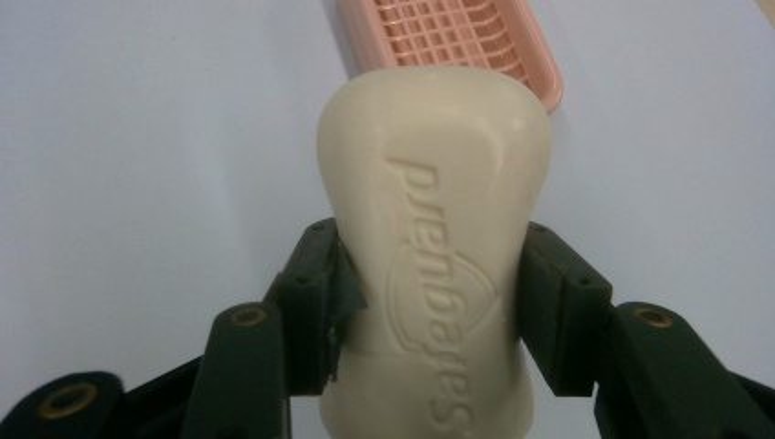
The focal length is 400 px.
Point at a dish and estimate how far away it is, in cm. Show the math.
Position in the image: (457, 42)
Edge pixels: (351, 55), (551, 55)
Span in pixels = 551 - 351 = 200 px
Actual span: about 9.6 cm
Depth = focal length * actual span / span in pixels = 400 * 9.6 / 200 = 19.2 cm
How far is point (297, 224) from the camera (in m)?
0.183
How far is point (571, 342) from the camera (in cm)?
7.4
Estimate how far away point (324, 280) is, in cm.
7.6
